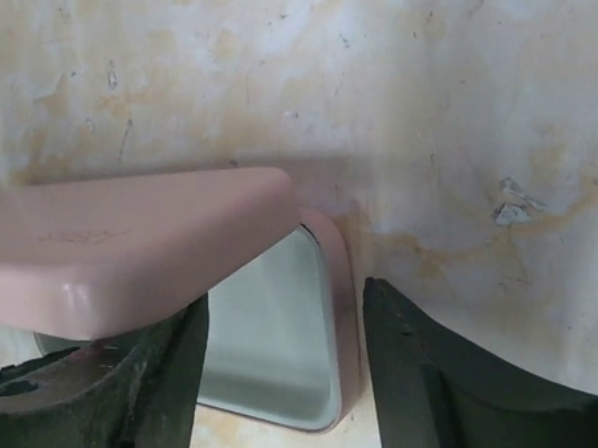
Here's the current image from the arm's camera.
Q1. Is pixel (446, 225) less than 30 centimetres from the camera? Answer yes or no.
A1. yes

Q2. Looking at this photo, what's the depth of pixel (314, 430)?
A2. 16.2 centimetres

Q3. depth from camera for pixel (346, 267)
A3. 15.5 centimetres

